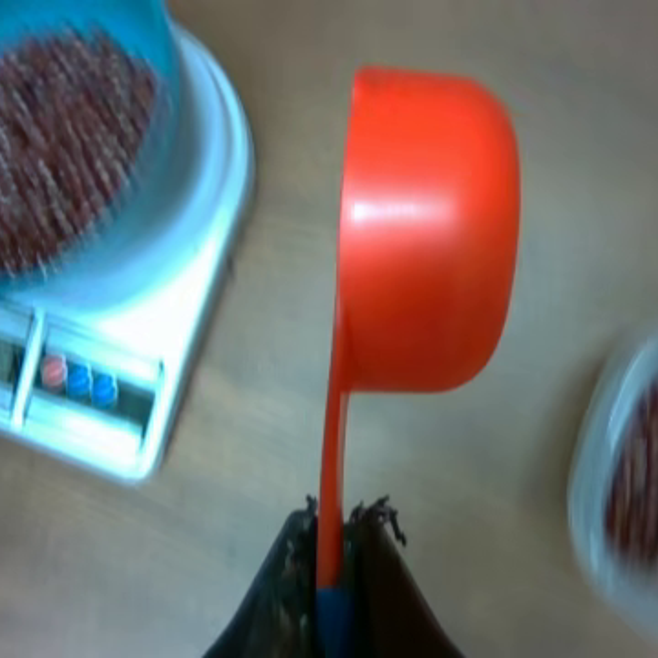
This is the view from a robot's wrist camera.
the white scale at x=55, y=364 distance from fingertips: 25.2 cm
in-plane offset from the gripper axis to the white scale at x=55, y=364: left 15.0 cm, down 7.0 cm
